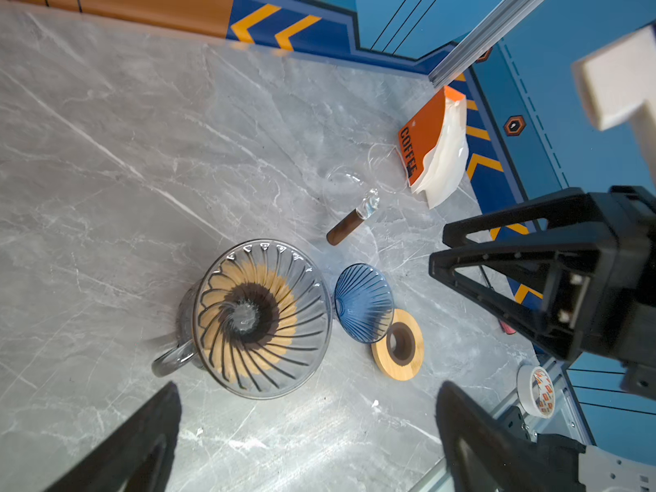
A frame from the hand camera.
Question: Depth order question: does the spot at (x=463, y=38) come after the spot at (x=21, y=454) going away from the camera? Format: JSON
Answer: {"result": true}

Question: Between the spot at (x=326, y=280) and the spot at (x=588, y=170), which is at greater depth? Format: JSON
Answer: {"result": "spot at (x=588, y=170)"}

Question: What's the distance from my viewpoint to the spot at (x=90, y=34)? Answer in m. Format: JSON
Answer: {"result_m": 0.340}

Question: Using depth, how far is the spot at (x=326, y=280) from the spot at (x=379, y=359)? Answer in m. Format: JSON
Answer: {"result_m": 0.134}

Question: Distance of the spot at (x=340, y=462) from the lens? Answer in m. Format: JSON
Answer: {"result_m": 0.377}

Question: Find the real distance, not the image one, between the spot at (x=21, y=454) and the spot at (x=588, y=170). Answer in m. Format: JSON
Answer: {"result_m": 0.944}

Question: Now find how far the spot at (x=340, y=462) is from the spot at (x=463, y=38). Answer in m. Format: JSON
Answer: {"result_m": 0.883}

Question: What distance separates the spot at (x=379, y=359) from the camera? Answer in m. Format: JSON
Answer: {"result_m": 0.418}

